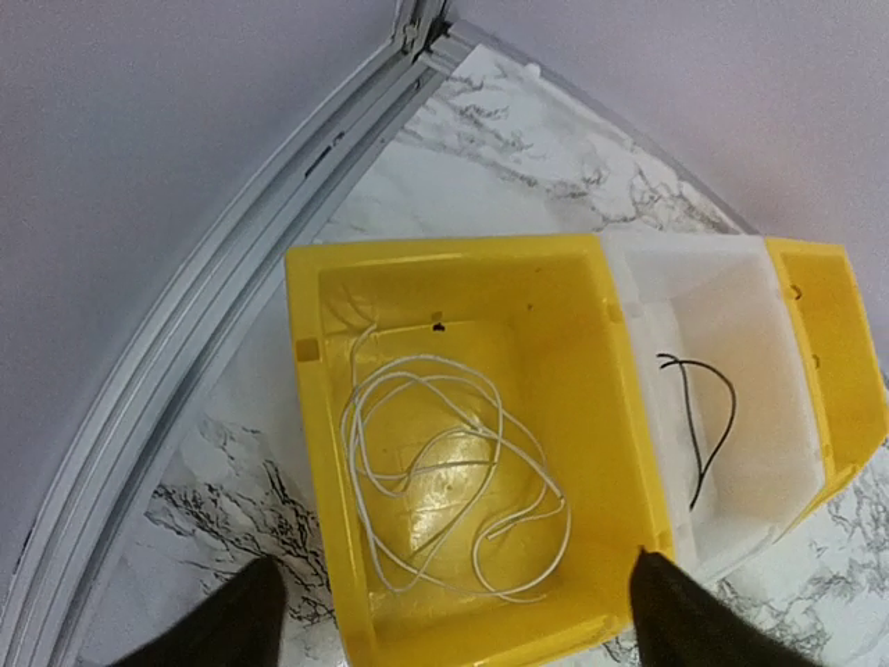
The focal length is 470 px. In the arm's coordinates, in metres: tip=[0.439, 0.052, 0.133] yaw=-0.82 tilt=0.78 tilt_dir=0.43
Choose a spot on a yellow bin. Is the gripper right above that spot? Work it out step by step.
Yellow bin: pixel (545, 330)
Where the gripper would land: (383, 534)
Gap right in the picture ≈ 0.068 m
Gap up in the picture ≈ 0.090 m
Picture right, in the arm's axes = (cos(yaw), sin(yaw)) = (cos(-0.82), sin(-0.82)) = (0.682, -0.731)
Picture up, in the arm's axes = (-sin(yaw), cos(yaw)) = (0.731, 0.682)
Move = gap right * picture right + gap up * picture up = 0.068 * (0.682, -0.731) + 0.090 * (0.731, 0.682) = (0.112, 0.012) m
Target = tip + move = (0.439, 0.052) + (0.112, 0.012) = (0.551, 0.064) m
Length of the move = sqrt(0.112^2 + 0.012^2) = 0.113 m
Lined up (within 0.02 m)? 0.113 >= 0.02, so no
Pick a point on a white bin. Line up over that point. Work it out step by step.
White bin: pixel (702, 299)
Where the gripper would land: (383, 534)
Gap right in the picture ≈ 0.182 m
Gap up in the picture ≈ 0.122 m
Picture right, in the arm's axes = (cos(yaw), sin(yaw)) = (cos(-0.82), sin(-0.82)) = (0.682, -0.731)
Picture up, in the arm's axes = (-sin(yaw), cos(yaw)) = (0.731, 0.682)
Move = gap right * picture right + gap up * picture up = 0.182 * (0.682, -0.731) + 0.122 * (0.731, 0.682) = (0.213, -0.050) m
Target = tip + move = (0.439, 0.052) + (0.213, -0.050) = (0.652, 0.002) m
Length of the move = sqrt(0.213^2 + (-0.050)^2) = 0.219 m
Lined up before moving (within 0.02 m)? 0.219 >= 0.02, so no
